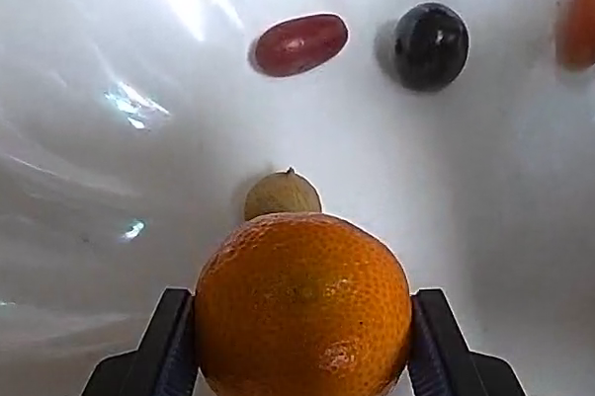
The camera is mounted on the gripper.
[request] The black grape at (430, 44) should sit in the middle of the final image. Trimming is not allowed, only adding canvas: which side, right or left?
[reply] right
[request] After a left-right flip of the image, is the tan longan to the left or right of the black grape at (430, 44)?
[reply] right
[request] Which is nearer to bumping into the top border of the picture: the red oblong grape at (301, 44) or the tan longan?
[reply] the red oblong grape
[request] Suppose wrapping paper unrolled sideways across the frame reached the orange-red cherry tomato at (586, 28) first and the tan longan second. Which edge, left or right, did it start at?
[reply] right
